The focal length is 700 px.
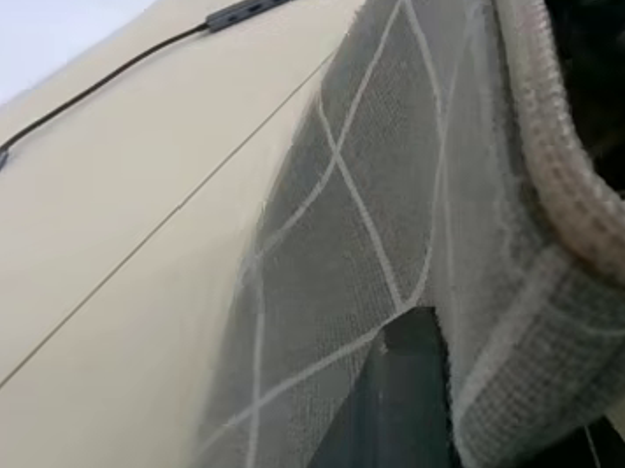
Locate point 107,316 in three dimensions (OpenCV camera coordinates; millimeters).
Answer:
(-82, 34, 288)

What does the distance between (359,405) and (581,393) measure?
0.021 metres

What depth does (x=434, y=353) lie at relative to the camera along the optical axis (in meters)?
0.070

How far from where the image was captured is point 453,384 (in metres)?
0.064

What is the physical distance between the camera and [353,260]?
130 mm

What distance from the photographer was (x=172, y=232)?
0.329 metres

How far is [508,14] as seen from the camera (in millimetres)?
70

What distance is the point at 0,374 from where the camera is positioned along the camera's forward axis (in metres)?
0.282

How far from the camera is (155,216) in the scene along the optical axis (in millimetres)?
351

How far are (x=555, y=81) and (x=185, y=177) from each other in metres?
0.328

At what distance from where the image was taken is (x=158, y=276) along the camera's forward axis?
299 millimetres

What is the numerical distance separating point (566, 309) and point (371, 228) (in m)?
0.076

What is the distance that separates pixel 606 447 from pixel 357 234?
3.00 inches

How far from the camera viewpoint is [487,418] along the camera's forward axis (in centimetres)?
5.9

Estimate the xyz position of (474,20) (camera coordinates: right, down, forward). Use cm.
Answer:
(1.7, -2.3, 7.4)

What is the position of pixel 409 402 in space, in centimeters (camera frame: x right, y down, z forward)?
(0.9, 1.6, 6.5)

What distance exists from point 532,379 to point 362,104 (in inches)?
3.71

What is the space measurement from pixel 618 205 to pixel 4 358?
0.287 meters
